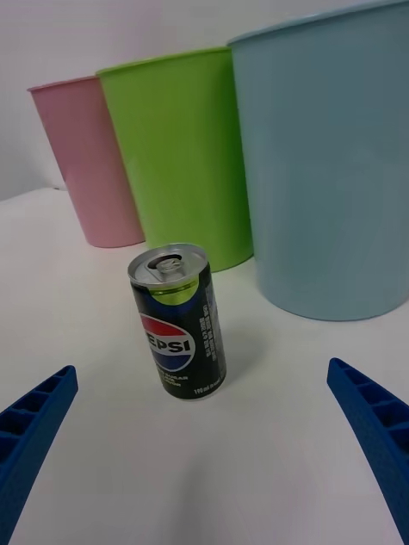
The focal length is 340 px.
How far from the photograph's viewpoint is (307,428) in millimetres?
216

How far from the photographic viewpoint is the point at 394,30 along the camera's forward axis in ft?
0.628

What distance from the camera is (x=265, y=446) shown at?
0.688 ft

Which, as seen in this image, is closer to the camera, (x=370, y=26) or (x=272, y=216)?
(x=370, y=26)

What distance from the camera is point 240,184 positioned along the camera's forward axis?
1.211 feet

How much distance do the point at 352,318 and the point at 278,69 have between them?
8.14 inches

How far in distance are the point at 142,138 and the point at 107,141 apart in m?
0.122

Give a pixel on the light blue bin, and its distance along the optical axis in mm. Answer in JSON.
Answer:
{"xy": [329, 170], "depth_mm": 240}

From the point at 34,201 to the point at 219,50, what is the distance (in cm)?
71.4

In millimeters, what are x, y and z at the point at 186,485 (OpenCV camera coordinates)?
(-11, 125, 196)

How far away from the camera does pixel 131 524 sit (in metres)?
0.181

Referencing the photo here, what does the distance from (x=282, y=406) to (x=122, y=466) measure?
0.369ft

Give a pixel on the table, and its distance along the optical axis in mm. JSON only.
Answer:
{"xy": [213, 481], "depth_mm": 195}

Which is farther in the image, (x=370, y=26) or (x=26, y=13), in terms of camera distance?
(x=26, y=13)

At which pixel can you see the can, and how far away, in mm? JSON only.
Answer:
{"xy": [177, 318], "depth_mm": 208}

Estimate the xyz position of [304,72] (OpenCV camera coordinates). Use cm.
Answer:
(6.3, -12.5, 21.2)

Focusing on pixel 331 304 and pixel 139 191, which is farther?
pixel 139 191

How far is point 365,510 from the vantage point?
172mm

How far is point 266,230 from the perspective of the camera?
30.1cm

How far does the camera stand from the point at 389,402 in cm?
10.9
